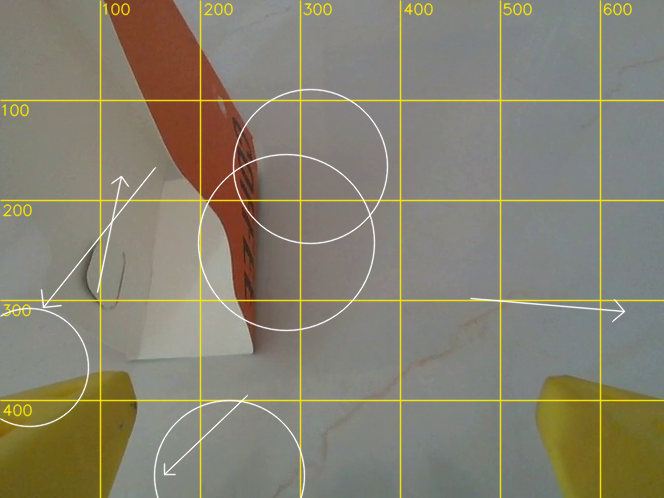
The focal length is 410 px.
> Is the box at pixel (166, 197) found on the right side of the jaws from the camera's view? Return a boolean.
false
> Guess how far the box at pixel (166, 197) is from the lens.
0.22 m from the camera.
